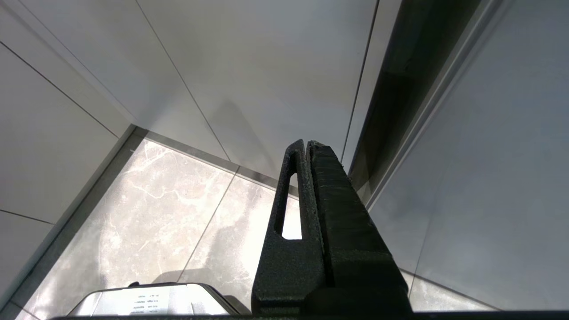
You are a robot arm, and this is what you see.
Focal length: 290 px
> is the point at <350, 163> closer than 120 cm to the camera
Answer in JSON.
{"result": true}
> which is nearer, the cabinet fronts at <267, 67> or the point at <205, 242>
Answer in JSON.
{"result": "cabinet fronts at <267, 67>"}
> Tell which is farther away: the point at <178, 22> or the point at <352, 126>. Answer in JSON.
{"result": "point at <352, 126>"}
